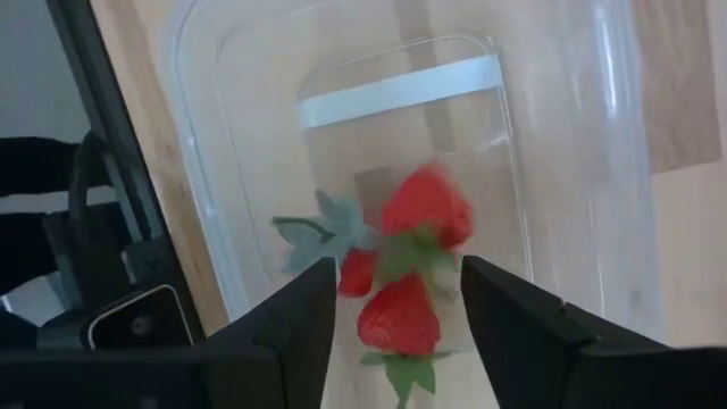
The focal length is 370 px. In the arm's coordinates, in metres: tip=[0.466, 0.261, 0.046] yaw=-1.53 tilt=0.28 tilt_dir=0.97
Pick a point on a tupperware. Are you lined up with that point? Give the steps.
Tupperware: at (568, 170)
Going straight down, the gripper lands at: (410, 239)
Error right in the picture: about 0.058 m
Error up in the picture: about 0.026 m
Picture right, in the arm's axes = (cos(yaw), sin(yaw)) = (cos(-1.53), sin(-1.53)) = (0.041, -0.999)
Picture up, in the arm's axes = (-sin(yaw), cos(yaw)) = (0.999, 0.041)
Move = error right * picture right + error up * picture up = 0.058 * (0.041, -0.999) + 0.026 * (0.999, 0.041) = (0.028, -0.057) m
Target = tip + move = (0.466, 0.261) + (0.028, -0.057) = (0.494, 0.204) m
Length of the move = sqrt(0.028^2 + (-0.057)^2) = 0.064 m
Lined up (within 0.02 m)? 0.064 >= 0.02, so no
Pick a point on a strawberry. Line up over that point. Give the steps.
Strawberry: at (400, 316)
Going straight down, the gripper lands at: (410, 239)
Error right in the picture: about -0.001 m
Error up in the picture: about -0.027 m
Picture right, in the arm's axes = (cos(yaw), sin(yaw)) = (cos(-1.53), sin(-1.53)) = (0.041, -0.999)
Picture up, in the arm's axes = (-sin(yaw), cos(yaw)) = (0.999, 0.041)
Move = error right * picture right + error up * picture up = -0.001 * (0.041, -0.999) + (-0.027) * (0.999, 0.041) = (-0.027, 0.000) m
Target = tip + move = (0.466, 0.261) + (-0.027, 0.000) = (0.439, 0.261) m
Length of the move = sqrt((-0.027)^2 + 0.000^2) = 0.027 m
Already lined up (within 0.02 m)? 0.027 >= 0.02, so no
